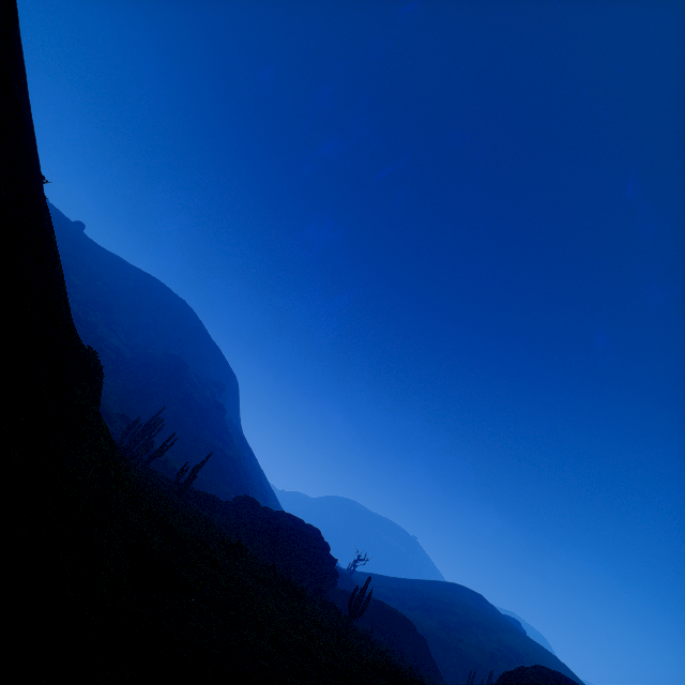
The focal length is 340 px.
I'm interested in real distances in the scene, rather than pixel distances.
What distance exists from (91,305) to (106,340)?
13476 mm

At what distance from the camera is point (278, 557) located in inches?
1262

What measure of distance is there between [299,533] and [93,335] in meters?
60.3

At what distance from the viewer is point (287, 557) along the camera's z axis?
3247 cm

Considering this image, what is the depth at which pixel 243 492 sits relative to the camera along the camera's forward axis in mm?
69250

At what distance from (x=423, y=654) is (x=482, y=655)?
1233 inches

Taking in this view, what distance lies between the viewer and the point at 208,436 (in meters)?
73.6

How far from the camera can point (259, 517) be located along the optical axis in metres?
35.6

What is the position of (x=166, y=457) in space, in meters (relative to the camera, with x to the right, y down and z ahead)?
(-25.75, 16.83, 50.09)

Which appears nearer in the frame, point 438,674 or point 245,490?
point 438,674

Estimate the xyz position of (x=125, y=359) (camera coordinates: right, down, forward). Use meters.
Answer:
(-46.51, 3.56, 73.50)

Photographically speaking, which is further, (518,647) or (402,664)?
(518,647)

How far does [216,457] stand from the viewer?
6825 centimetres

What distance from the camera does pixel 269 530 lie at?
3334cm

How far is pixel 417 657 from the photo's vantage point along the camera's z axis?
3709 cm

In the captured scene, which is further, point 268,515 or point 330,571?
point 268,515

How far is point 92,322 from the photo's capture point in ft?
238

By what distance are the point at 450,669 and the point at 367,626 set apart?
30314 mm

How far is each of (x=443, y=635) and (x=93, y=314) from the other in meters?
95.5

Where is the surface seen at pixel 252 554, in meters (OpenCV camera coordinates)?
(-5.32, 12.49, 20.14)

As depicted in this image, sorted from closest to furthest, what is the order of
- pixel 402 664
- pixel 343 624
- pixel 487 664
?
1. pixel 343 624
2. pixel 402 664
3. pixel 487 664

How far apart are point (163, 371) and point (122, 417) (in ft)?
96.1

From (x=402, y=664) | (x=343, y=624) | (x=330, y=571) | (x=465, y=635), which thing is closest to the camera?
(x=343, y=624)
